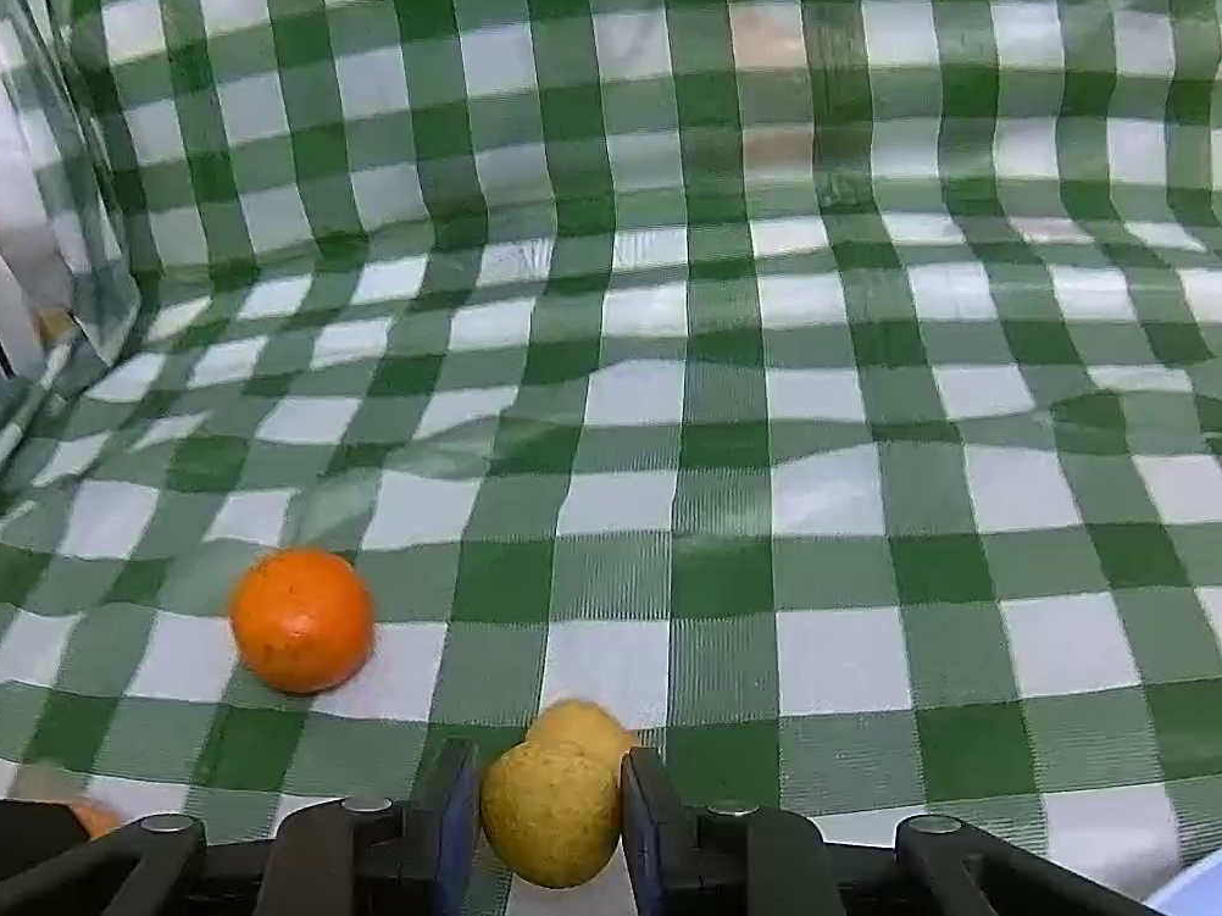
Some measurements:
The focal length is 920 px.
The estimated width of the small orange fruit at pixel (299, 606) is 38mm.
Depth-wise, of the small orange fruit at pixel (299, 606) and the tan fruit at pixel (549, 804), the nearer is the tan fruit.
